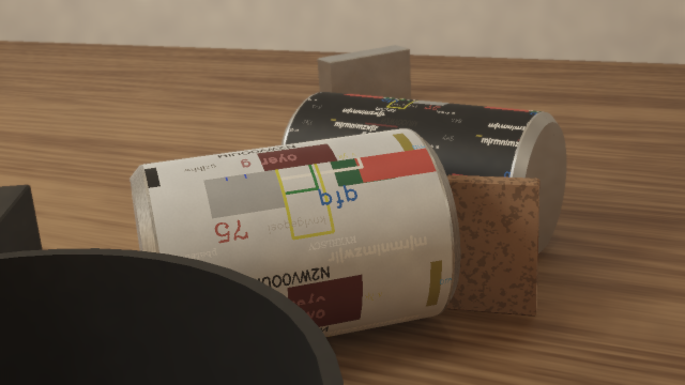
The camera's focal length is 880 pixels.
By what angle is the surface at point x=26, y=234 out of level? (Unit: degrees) Around 90 degrees
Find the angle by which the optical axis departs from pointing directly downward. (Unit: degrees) Around 70 degrees
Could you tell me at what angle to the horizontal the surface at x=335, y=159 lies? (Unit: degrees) Around 20 degrees
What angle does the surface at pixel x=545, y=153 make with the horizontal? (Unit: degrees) Around 90 degrees
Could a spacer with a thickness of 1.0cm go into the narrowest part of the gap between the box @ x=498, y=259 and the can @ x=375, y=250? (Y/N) N
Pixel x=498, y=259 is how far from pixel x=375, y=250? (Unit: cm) Around 6.2cm
